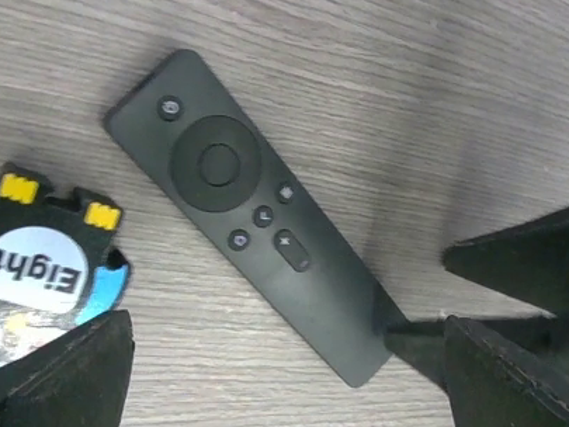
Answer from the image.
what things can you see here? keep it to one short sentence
there's a dark remote control, a black item with yellow bits and a white and blue label, and black gripper parts at the edges, all over a wood-grain surface.
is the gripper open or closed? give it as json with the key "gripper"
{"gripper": "open"}
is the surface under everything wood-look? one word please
yes
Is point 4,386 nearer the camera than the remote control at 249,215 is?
yes
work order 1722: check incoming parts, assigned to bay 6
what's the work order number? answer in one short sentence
the work order number is 1722.
